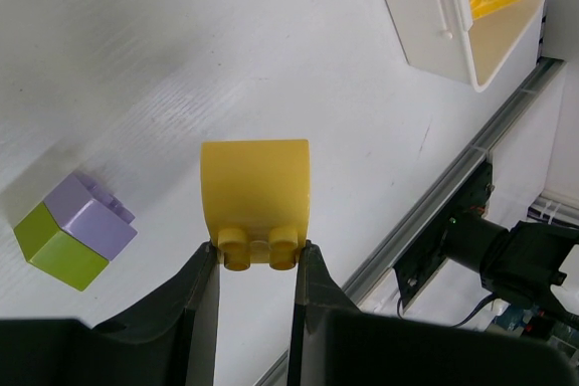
**Question:** Should the camera swing right or left to carry the purple brick at (85, 211) away from the centre of the view?
**Answer:** right

**Question:** Sweeping your eyes across from the left edge, would the purple brick at (85, 211) be seen before or after the midpoint?
**Answer:** before

